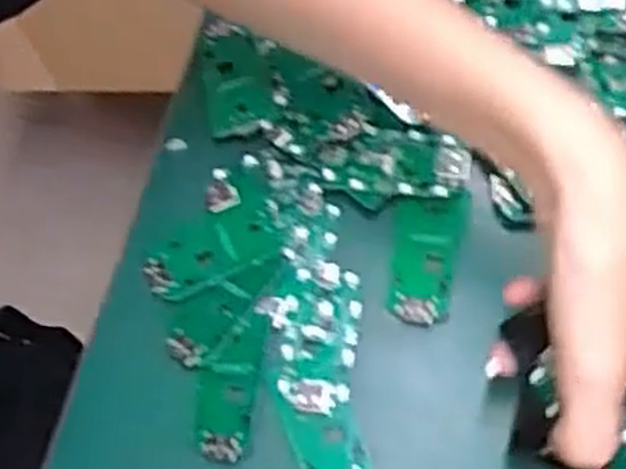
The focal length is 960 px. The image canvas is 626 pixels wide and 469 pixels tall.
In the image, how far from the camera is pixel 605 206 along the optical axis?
309mm

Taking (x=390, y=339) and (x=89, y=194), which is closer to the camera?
(x=390, y=339)

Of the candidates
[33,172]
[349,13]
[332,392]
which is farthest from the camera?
[33,172]

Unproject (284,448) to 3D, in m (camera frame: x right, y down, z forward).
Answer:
(-0.012, 0.090, 0.407)

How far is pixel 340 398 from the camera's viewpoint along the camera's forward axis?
40.8 centimetres

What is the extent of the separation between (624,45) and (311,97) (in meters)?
0.146

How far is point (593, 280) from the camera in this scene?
30.8 centimetres

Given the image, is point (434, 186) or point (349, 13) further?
point (434, 186)

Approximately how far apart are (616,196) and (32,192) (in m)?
1.151

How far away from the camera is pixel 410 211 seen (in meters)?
0.429

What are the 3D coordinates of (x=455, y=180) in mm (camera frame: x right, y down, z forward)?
(63, -24, 421)

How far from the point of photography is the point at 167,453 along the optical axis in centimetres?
41.4

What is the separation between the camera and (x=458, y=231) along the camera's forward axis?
0.423 meters

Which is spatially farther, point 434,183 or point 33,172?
point 33,172

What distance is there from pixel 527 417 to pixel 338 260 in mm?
112

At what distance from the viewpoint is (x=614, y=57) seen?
17.23 inches

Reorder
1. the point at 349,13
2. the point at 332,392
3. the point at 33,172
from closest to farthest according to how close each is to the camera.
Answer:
the point at 349,13 < the point at 332,392 < the point at 33,172

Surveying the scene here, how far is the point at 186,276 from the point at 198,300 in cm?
1.3

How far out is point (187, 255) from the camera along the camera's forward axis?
43.5cm

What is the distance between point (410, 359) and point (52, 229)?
1.037 metres

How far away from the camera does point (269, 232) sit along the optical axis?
43.1 cm

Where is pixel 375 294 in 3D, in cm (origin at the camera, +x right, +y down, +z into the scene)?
(2.8, 2.7, 42.7)

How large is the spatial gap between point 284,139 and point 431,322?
10.6cm
